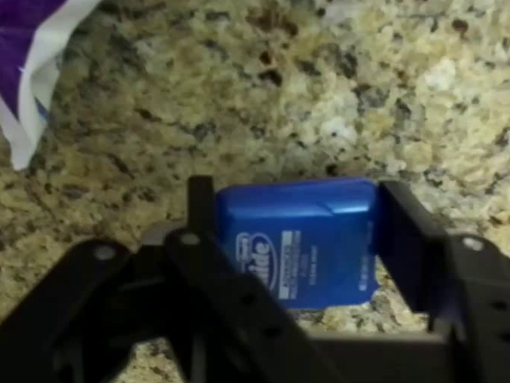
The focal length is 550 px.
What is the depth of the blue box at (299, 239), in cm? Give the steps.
True span ≈ 3.8 cm
Edges: (295, 182), (305, 309)
Apparent span = √((305 - 295)² + (309 - 182)²) = 127 px
Distance from the camera = focal length × true span / apparent span = 550 × 3.8 / 127 = 16.5 cm
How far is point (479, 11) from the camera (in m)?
0.17
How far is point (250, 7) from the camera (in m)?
0.17
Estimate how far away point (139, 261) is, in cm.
12.3
